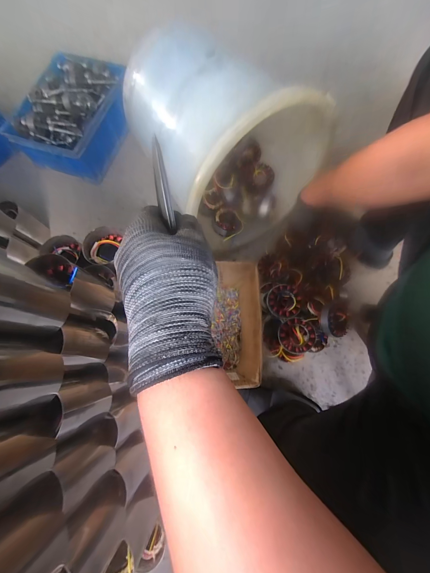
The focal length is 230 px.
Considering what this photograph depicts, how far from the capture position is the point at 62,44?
122.3 centimetres

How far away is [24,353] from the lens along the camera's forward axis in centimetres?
27.6

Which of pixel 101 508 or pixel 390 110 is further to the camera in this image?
pixel 390 110

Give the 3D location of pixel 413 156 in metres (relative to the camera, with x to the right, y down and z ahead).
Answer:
(0.249, -0.162, 0.288)

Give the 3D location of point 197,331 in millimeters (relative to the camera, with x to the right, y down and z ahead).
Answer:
(-10, 27, 137)

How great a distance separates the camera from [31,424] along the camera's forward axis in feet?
0.90

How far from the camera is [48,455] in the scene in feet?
0.92

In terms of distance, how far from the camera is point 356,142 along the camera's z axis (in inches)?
41.89

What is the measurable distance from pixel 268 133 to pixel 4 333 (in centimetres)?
73.2

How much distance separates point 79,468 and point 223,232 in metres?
0.61

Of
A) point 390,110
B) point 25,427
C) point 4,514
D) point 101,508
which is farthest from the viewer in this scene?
point 390,110

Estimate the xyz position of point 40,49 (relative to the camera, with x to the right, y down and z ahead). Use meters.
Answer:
(-0.908, -1.234, 1.238)

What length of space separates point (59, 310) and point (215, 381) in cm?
31.0

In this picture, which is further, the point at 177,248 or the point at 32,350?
the point at 32,350

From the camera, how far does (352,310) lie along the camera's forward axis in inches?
26.52

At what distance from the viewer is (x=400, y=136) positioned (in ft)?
0.99

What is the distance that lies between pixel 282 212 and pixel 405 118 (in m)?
0.33

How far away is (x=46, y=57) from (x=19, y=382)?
70.77 inches

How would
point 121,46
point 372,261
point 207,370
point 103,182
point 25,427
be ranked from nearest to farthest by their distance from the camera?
1. point 207,370
2. point 25,427
3. point 372,261
4. point 103,182
5. point 121,46

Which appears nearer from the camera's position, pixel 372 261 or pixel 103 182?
pixel 372 261

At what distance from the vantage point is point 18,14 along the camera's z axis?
1118 millimetres

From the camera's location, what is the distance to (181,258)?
0.16m

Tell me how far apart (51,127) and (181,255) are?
2.880 ft
